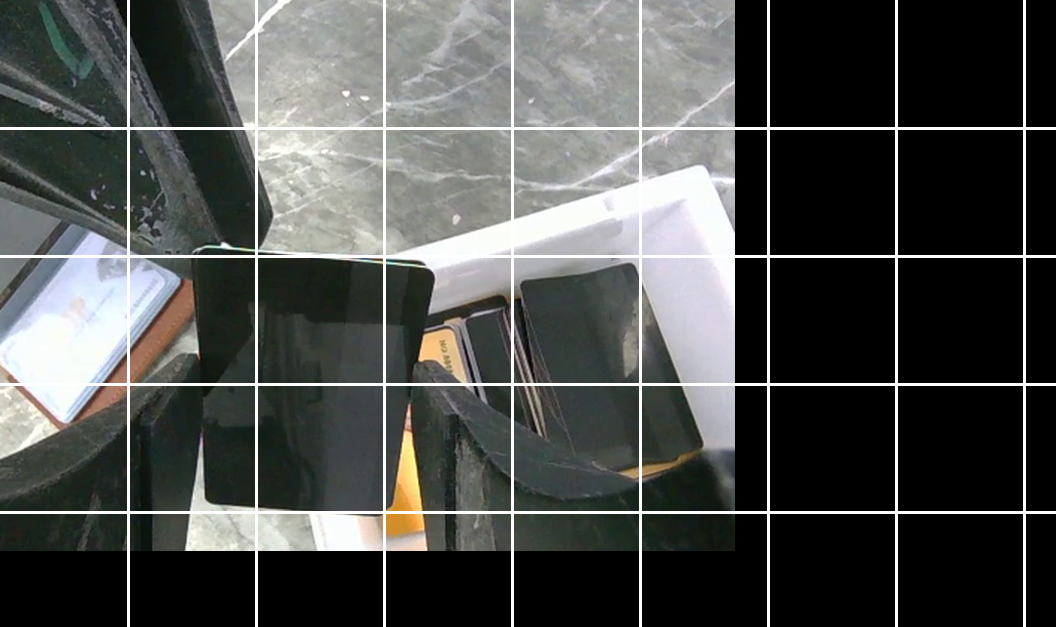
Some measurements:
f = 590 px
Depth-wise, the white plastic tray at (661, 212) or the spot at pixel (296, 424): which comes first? The spot at pixel (296, 424).
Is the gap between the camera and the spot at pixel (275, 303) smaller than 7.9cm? No.
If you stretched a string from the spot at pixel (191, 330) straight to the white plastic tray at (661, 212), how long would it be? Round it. 22cm.
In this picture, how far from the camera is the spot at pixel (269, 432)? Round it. 15cm.
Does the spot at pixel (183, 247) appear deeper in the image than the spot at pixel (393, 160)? No.
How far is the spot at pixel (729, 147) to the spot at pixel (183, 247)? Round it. 28cm.
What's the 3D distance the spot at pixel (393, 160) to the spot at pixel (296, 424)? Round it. 20cm.
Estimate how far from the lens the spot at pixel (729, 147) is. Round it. 30cm.
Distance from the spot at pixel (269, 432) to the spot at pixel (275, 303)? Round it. 4cm.
